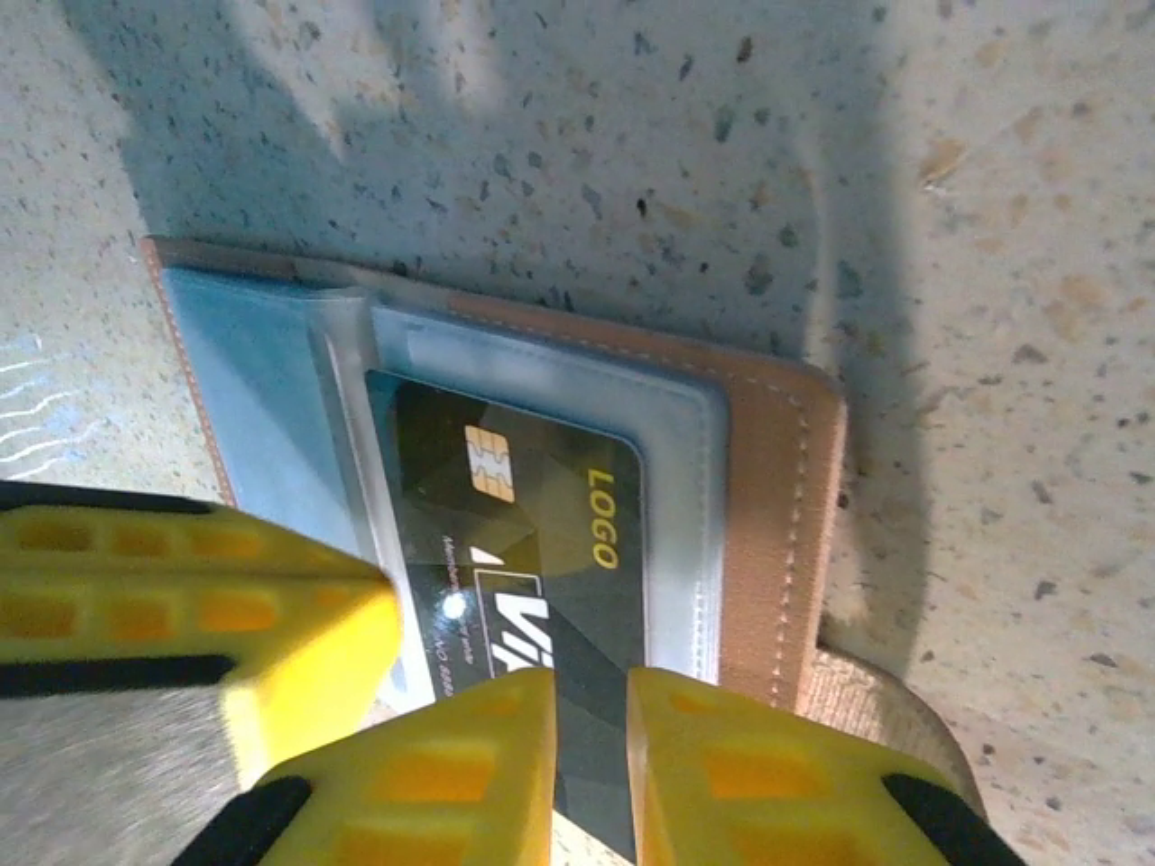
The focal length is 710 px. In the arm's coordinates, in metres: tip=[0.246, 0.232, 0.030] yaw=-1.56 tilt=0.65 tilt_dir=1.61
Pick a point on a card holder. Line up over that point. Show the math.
Card holder: at (776, 469)
Where the gripper would land: (638, 653)
Error right in the picture ≈ 0.016 m
Error up in the picture ≈ 0.035 m
Picture right, in the arm's axes = (cos(yaw), sin(yaw)) = (cos(-1.56), sin(-1.56)) = (0.011, -1.000)
Picture up, in the arm's axes = (-sin(yaw), cos(yaw)) = (1.000, 0.011)
Move = error right · picture right + error up · picture up = 0.016 · (0.011, -1.000) + 0.035 · (1.000, 0.011) = (0.035, -0.016) m
Target = tip + move = (0.246, 0.232) + (0.035, -0.016) = (0.281, 0.216) m
Length of the move = √(0.035² + (-0.016)²) = 0.038 m
Lined up before the move (within 0.02 m)? 0.038 ≥ 0.02, so no
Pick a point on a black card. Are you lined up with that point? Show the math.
Black card: at (524, 524)
Where the gripper would land: (638, 653)
Error right in the picture ≈ -0.020 m
Error up in the picture ≈ 0.014 m
Picture right, in the arm's axes = (cos(yaw), sin(yaw)) = (cos(-1.56), sin(-1.56)) = (0.011, -1.000)
Picture up, in the arm's axes = (-sin(yaw), cos(yaw)) = (1.000, 0.011)
Move = error right · picture right + error up · picture up = -0.020 · (0.011, -1.000) + 0.014 · (1.000, 0.011) = (0.014, 0.020) m
Target = tip + move = (0.246, 0.232) + (0.014, 0.020) = (0.260, 0.252) m
Length of the move = √(0.014² + 0.020²) = 0.024 m
Lined up (within 0.02 m)? 0.024 ≥ 0.02, so no
